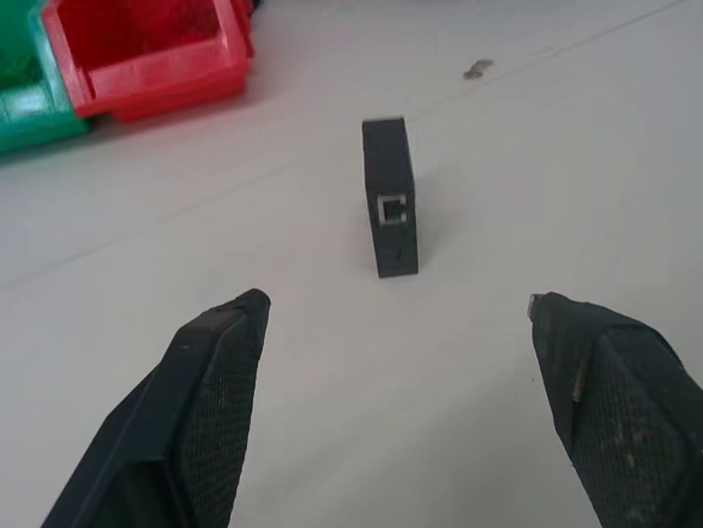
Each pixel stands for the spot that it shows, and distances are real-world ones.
So how far is the point at x=614, y=22 from the point at x=628, y=438? Use a full sentence.
Taking depth into account, the point at x=614, y=22 and the point at x=628, y=438 are 347 mm apart.
Of the point at x=628, y=438 and the point at x=55, y=88, which has the smaller depth? Use a full sentence.
Between the point at x=628, y=438 and the point at x=55, y=88, the one that comes first in depth is the point at x=628, y=438.
When you look at this picture and think about how far things are from the camera, which would you say is nearer, the point at x=614, y=22 or the point at x=674, y=390? Use a full sentence.
The point at x=614, y=22 and the point at x=674, y=390 differ in depth, and the closer of them is the point at x=674, y=390.
